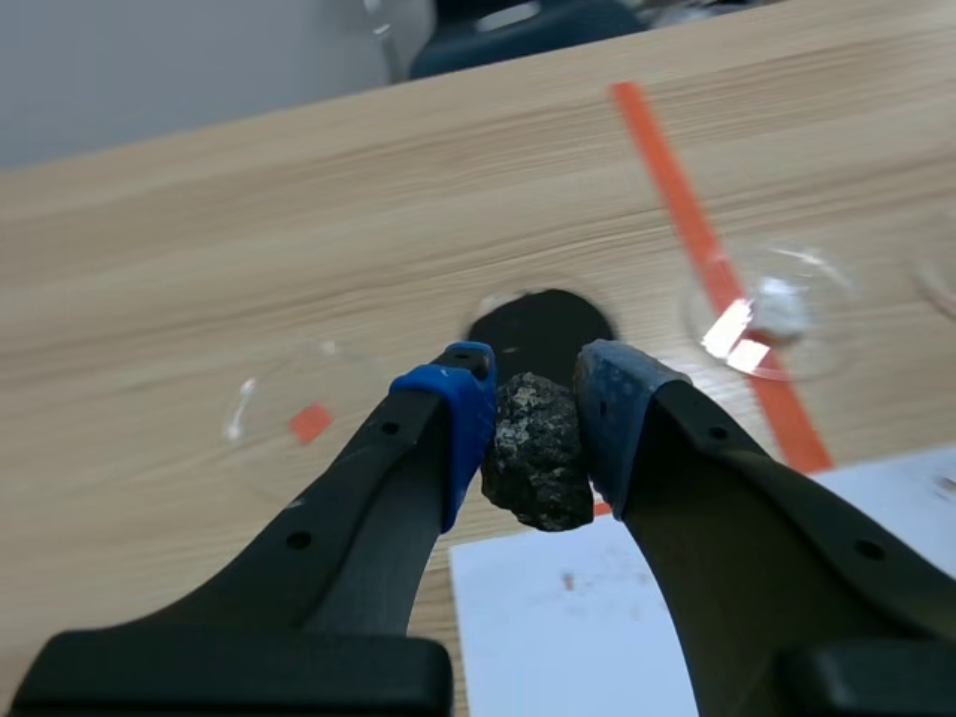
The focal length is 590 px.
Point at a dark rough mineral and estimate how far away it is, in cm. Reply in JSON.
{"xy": [532, 466], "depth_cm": 13.8}
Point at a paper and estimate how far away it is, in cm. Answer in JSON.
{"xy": [565, 628], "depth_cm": 24.6}
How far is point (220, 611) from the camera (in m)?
0.066
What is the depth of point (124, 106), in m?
0.962
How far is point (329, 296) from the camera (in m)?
0.363
